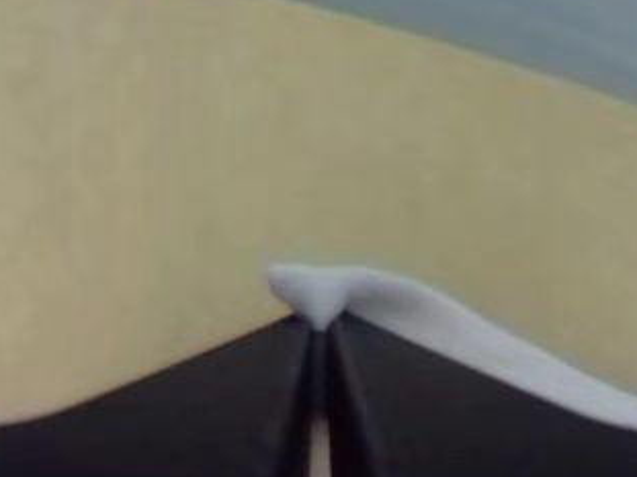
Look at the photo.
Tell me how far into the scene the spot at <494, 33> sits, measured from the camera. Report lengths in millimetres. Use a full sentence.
The spot at <494, 33> lies at roughly 494 millimetres from the camera.

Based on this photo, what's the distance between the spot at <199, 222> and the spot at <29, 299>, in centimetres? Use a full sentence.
The distance separating the spot at <199, 222> and the spot at <29, 299> is roughly 6.9 centimetres.

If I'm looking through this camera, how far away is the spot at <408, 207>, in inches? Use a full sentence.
The range from the camera to the spot at <408, 207> is 11.4 inches.

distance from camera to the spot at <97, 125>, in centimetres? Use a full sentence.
From the viewpoint of this photo, the spot at <97, 125> is 26.1 centimetres away.

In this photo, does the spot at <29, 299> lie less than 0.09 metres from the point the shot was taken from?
No

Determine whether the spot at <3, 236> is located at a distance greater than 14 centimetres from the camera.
Yes

